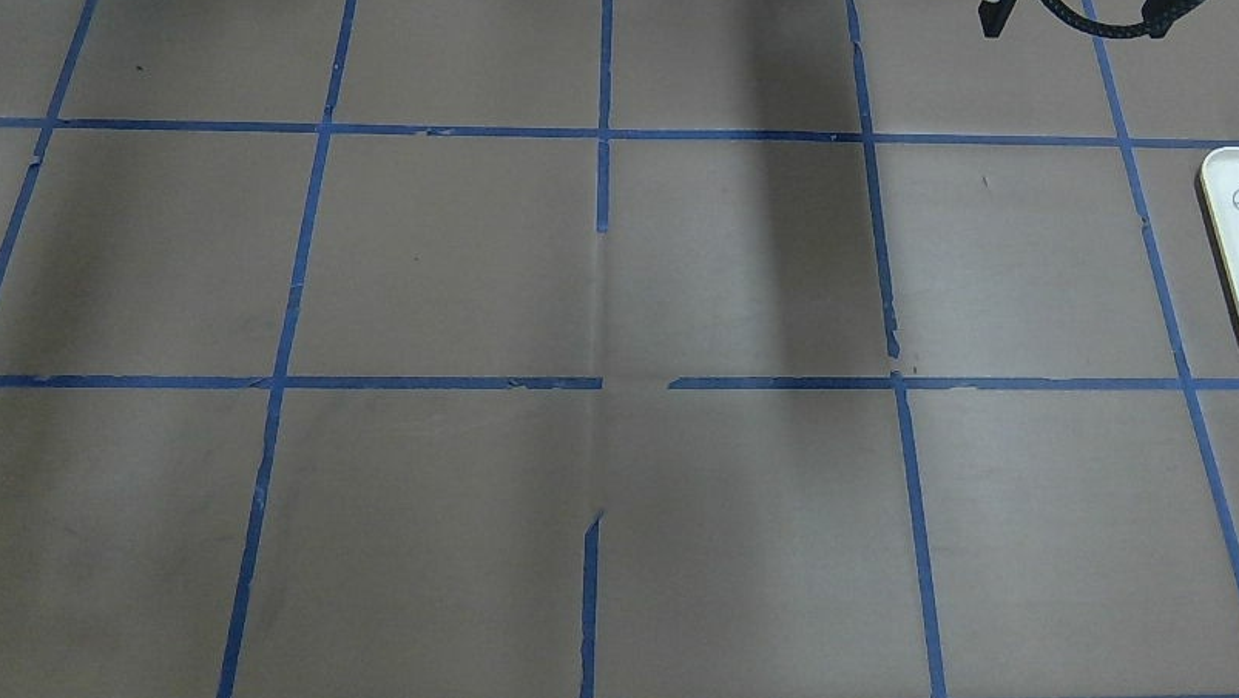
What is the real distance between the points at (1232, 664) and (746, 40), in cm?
64.9
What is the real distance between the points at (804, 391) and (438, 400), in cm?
28.8
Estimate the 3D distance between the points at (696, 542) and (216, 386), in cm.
39.1
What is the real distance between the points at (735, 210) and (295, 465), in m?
0.409
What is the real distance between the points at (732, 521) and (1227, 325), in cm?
45.2
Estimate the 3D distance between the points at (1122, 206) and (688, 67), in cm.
41.2
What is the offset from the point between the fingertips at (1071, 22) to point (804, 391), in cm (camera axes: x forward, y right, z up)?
27.7, -11.4, -24.3
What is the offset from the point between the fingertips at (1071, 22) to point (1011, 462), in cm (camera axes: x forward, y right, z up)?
25.3, 4.4, -29.5
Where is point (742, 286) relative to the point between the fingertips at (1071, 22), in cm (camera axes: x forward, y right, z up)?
32.0, -16.1, -16.2
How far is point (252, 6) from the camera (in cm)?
103.0
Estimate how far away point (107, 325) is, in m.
0.861
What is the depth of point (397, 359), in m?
0.859
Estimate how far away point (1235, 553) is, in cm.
80.7
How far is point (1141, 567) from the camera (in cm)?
80.0
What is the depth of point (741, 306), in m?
0.894
